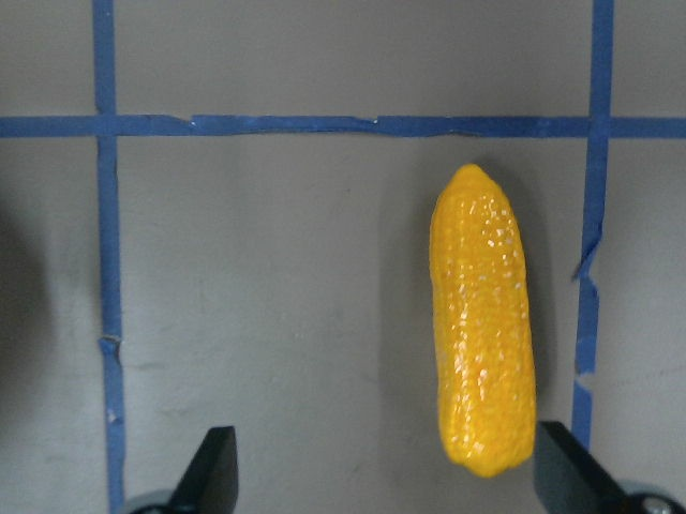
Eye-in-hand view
Query: How far from the camera would you say the point at 525,402 is in cm?
Result: That's 21 cm.
Query: Tell me if the point at 580,319 is beyond 13 cm from the camera. Yes or no?
Result: yes
